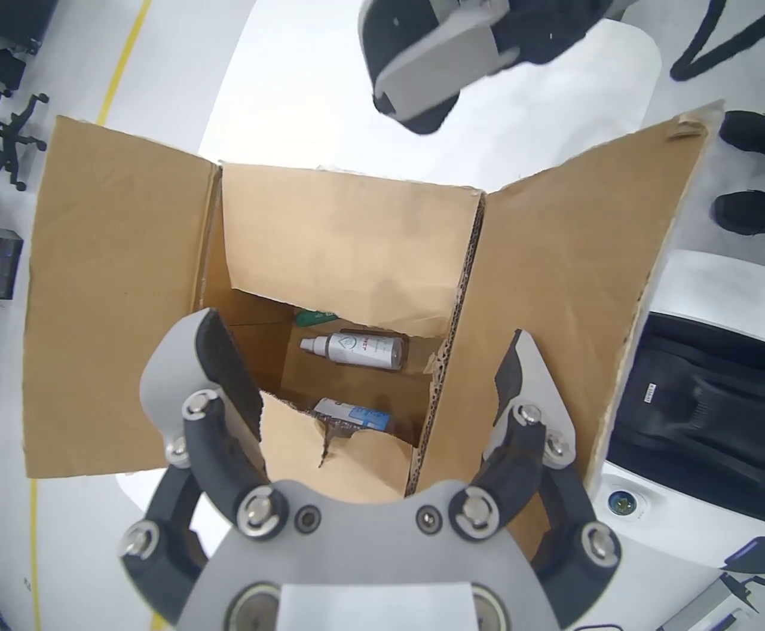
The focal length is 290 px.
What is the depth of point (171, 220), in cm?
25.6
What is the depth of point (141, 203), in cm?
24.0
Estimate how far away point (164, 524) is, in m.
0.065
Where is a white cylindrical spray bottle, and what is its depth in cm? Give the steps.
Pixel: (360, 350)
Edge pixels: (350, 365), (354, 333)
Apparent size = √((354 - 350)² + (365 - 333)²) = 32 px
Real size ≈ 4.0 cm
Distance = focal length · real size / apparent size = 290 · 4.0 / 32 = 36.2 cm
